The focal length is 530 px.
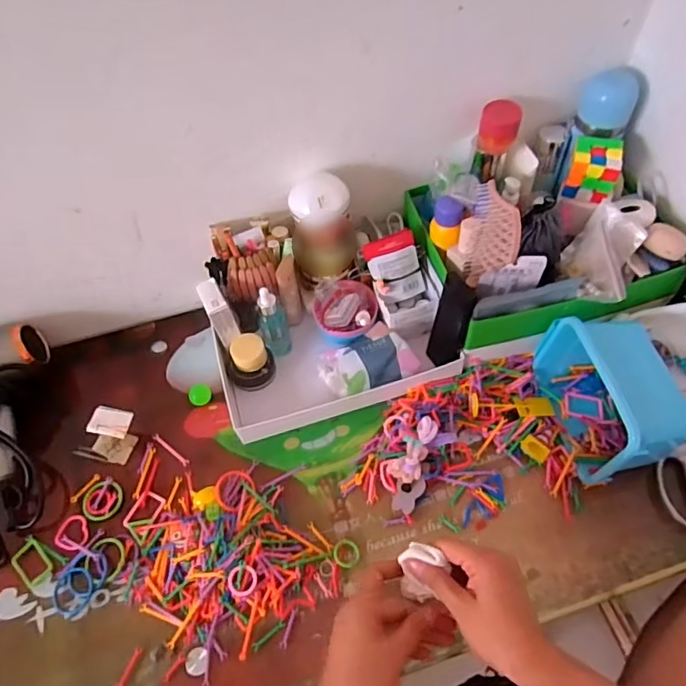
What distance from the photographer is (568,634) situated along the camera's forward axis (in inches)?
43.70

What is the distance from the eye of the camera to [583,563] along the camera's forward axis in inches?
22.44

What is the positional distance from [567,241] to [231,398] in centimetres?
47.5

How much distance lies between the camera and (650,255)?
62.6cm

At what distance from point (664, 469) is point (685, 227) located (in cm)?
29.0

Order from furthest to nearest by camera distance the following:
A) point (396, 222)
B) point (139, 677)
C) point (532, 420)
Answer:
point (396, 222) > point (532, 420) > point (139, 677)

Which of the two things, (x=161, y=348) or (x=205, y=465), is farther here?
(x=161, y=348)

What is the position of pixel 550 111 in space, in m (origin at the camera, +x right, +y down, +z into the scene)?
(0.264, -0.295, 0.675)

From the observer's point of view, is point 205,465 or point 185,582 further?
point 205,465

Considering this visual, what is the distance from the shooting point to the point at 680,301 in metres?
0.662

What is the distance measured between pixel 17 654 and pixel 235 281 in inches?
18.27

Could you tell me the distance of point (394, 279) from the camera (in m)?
0.690

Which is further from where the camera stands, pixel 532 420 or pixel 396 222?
pixel 396 222

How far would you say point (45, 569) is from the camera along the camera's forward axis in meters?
0.597

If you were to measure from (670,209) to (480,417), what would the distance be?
1.134 feet

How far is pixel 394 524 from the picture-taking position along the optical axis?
1.993ft

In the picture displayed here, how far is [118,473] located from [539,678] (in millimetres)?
503

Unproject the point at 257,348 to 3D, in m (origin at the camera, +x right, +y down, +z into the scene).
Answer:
(-0.110, 0.006, 0.684)

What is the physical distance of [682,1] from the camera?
0.549m

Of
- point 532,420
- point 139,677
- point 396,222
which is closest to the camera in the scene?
point 139,677

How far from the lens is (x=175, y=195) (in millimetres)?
622

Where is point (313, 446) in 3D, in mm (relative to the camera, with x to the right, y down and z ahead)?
(-37, 130, 667)

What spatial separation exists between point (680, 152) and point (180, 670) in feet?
2.574
